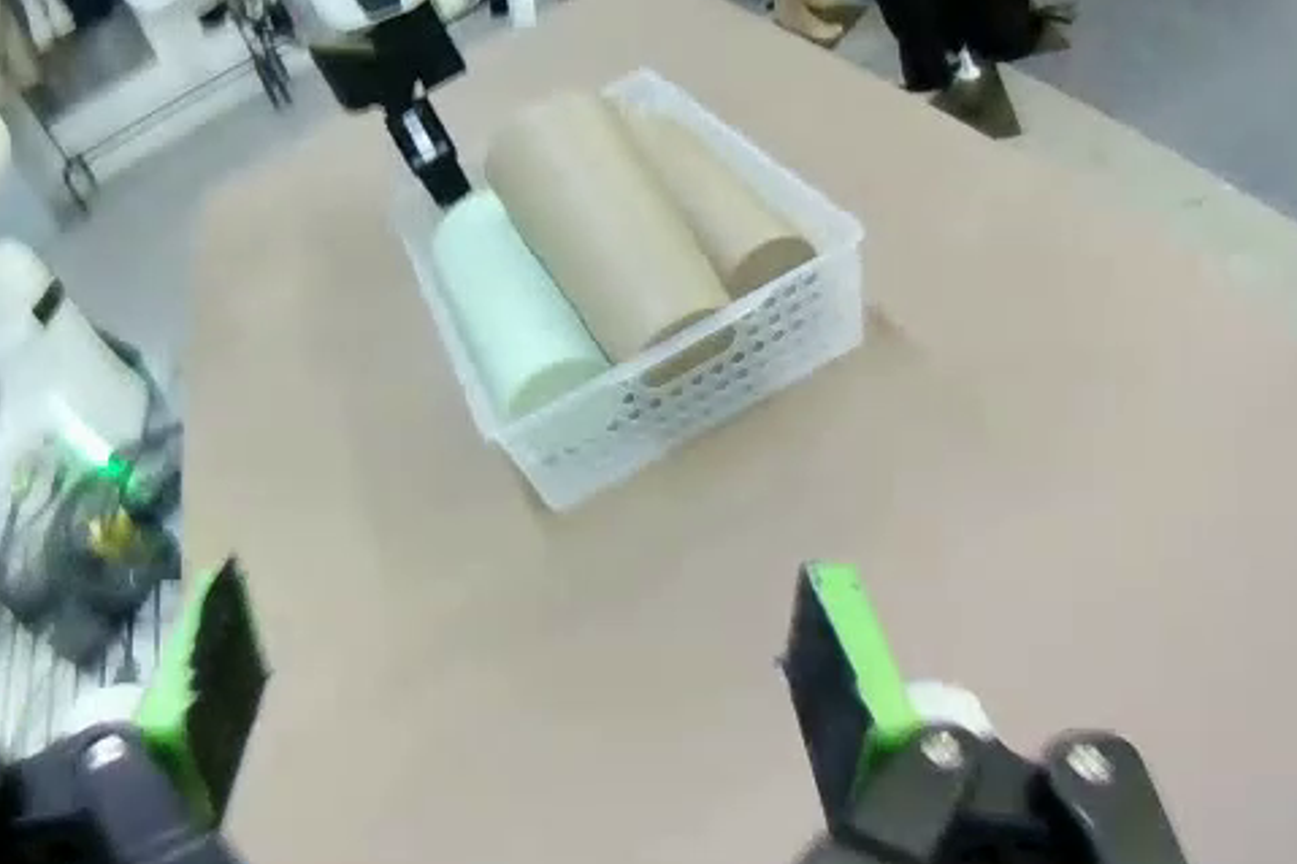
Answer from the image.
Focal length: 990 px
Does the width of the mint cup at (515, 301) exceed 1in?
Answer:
Yes.
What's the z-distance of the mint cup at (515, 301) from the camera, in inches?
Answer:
Estimated at 20.5in.
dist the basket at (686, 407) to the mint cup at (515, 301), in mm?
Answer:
About 106mm apart.
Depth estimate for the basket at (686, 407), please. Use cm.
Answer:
Somewhere near 48.7cm.
